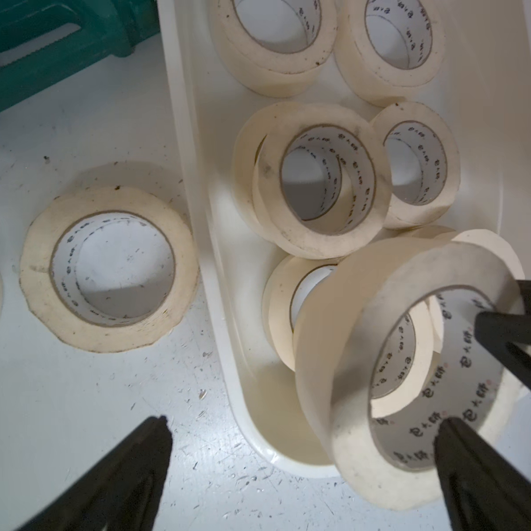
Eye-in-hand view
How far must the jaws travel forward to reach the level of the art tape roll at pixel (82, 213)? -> Roughly 141 mm.
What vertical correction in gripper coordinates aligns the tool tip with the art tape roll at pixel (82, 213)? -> Up by 24 mm.
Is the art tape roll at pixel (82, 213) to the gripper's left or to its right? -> Left.
